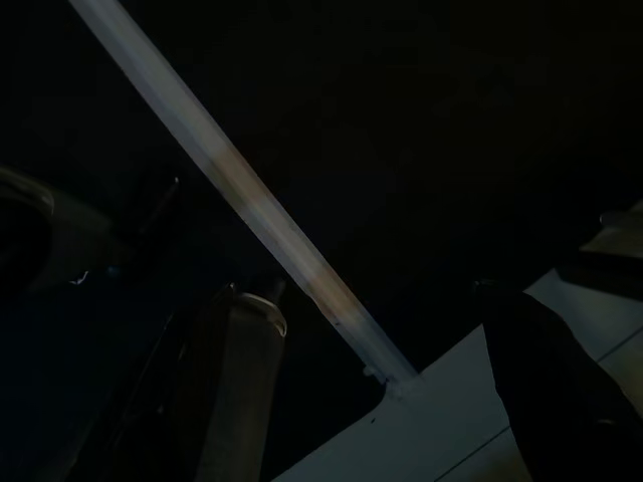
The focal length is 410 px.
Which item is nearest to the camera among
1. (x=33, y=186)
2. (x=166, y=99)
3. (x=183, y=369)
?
(x=183, y=369)

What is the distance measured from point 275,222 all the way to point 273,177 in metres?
0.068

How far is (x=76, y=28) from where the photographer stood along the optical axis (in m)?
0.579

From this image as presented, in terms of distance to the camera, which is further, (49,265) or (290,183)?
(290,183)

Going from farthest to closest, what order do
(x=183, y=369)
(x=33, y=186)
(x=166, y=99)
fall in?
(x=166, y=99) > (x=33, y=186) > (x=183, y=369)

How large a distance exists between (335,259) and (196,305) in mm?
539

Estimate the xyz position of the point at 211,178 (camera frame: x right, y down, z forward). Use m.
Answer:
(-0.164, -0.086, 0.606)

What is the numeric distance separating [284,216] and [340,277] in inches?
5.01

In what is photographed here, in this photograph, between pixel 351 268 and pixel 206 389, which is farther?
pixel 351 268

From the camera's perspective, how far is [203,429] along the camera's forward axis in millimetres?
81

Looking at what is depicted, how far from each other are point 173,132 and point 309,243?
10.26 inches

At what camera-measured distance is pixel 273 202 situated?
0.615 m

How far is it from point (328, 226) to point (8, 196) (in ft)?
1.311

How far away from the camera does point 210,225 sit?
607 millimetres

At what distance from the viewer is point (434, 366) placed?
0.647 meters

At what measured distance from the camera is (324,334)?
0.639 m

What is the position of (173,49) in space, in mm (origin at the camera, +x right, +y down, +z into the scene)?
(-215, -270, 586)

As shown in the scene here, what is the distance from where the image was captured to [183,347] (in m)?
0.079

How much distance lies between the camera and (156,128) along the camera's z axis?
23.44 inches

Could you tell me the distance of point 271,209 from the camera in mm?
615

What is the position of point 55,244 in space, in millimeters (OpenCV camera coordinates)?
(-229, 7, 348)

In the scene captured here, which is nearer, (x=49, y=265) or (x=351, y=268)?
(x=49, y=265)

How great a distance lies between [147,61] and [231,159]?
0.183 m
